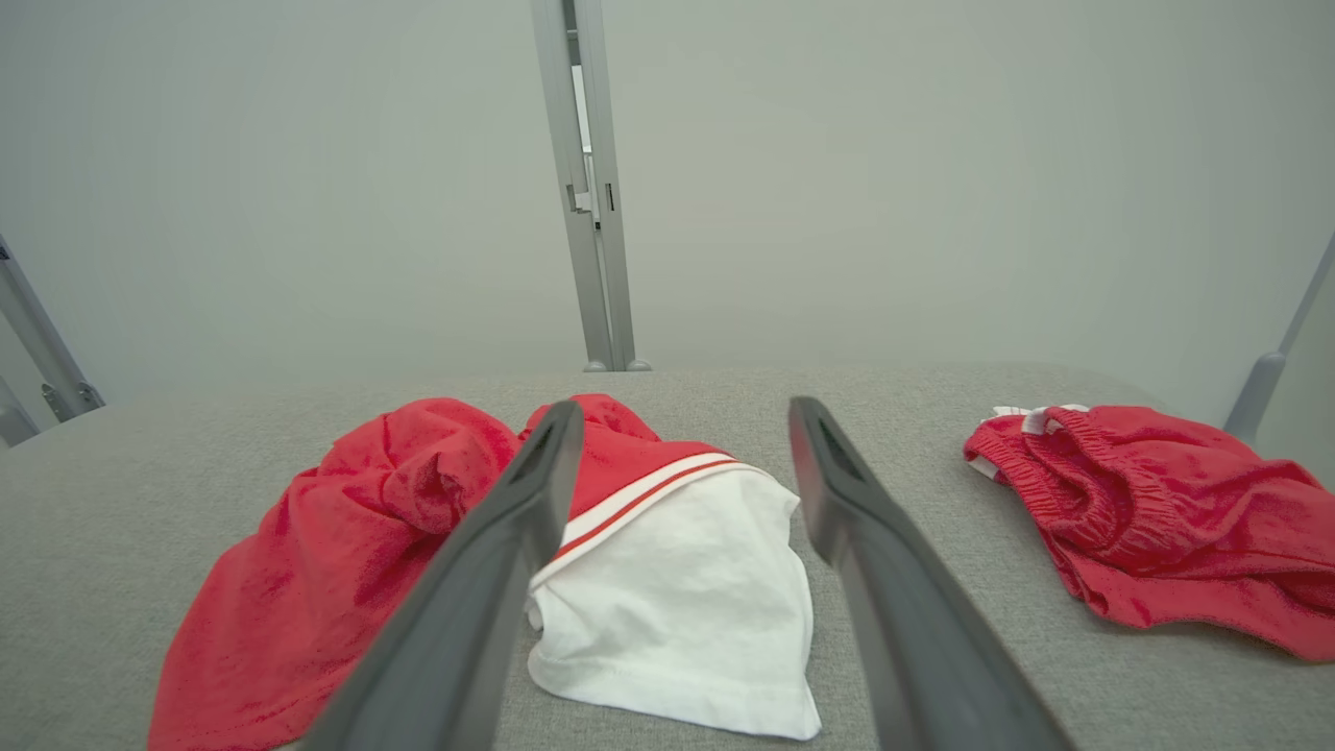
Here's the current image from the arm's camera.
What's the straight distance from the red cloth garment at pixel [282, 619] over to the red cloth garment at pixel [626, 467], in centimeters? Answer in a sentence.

The red cloth garment at pixel [282, 619] and the red cloth garment at pixel [626, 467] are 16.5 cm apart.

